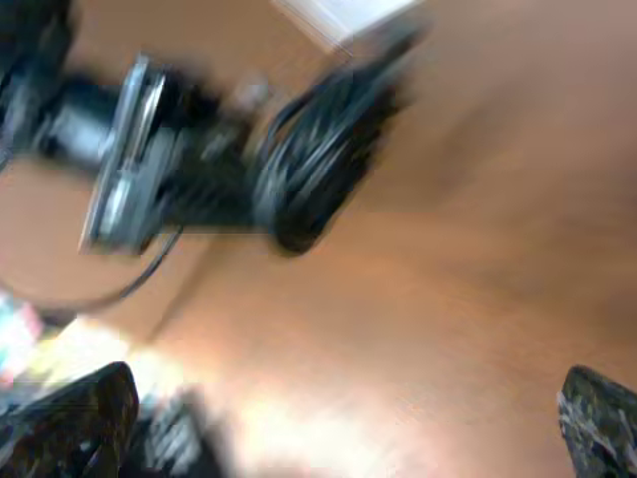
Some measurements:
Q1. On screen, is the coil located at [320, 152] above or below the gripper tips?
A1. In the photo, the coil located at [320, 152] is above the gripper tips.

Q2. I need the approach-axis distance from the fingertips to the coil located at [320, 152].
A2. 117 mm along the approach axis.

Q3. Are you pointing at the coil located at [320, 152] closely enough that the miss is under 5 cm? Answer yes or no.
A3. Yes.

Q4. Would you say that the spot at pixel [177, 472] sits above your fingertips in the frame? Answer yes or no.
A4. No.

